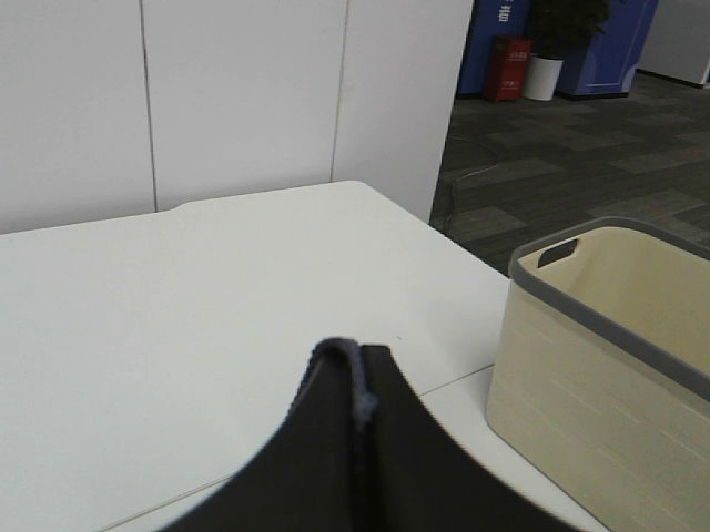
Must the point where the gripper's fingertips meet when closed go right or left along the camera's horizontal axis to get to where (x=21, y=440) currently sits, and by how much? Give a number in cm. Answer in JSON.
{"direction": "left", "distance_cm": 32.4}

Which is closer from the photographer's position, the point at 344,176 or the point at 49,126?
the point at 49,126

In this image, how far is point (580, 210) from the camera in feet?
9.98

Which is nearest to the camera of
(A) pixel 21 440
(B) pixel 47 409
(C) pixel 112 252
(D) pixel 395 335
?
(A) pixel 21 440

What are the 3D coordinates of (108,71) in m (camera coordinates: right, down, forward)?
(-0.386, -0.269, 0.871)

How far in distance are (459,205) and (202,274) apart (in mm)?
2251

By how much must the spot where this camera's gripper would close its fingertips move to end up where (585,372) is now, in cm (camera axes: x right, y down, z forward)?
(20.9, 8.6, 37.6)

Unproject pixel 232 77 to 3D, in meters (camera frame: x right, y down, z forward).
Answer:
(-0.218, -0.298, 0.993)

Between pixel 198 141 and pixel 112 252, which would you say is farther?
pixel 198 141

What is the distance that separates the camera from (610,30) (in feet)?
16.55

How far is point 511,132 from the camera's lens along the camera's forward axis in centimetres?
420.0

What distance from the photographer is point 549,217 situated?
290.9 centimetres

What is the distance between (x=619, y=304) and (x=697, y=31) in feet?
20.98

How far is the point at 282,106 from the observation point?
1084 mm

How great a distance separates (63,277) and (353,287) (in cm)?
41.5

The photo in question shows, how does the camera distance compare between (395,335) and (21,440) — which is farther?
(395,335)

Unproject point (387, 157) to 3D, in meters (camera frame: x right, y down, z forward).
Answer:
(0.085, -0.205, 1.337)

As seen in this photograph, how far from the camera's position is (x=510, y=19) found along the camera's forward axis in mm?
4784

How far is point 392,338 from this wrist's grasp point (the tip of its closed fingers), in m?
0.63

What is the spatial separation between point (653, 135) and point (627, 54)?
4.075 feet

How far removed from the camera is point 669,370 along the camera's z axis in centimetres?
43.2

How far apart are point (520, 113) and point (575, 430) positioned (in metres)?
4.56

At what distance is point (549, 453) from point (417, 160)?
96.0 cm

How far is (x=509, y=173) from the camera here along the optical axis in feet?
11.26

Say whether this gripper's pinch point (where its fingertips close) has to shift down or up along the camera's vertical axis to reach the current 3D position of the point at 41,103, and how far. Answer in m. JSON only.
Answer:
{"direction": "up", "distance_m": 0.242}

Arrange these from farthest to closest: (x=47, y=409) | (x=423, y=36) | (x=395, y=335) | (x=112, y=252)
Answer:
(x=423, y=36)
(x=112, y=252)
(x=395, y=335)
(x=47, y=409)

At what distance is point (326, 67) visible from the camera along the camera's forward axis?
3.637ft
